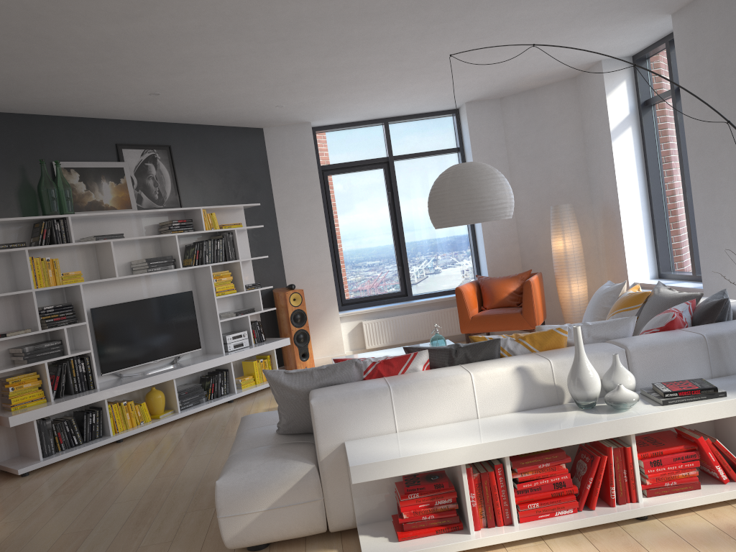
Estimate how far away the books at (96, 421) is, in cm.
566.0
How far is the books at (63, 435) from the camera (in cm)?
540.1
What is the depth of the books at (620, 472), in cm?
302.6
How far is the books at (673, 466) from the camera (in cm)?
306.2
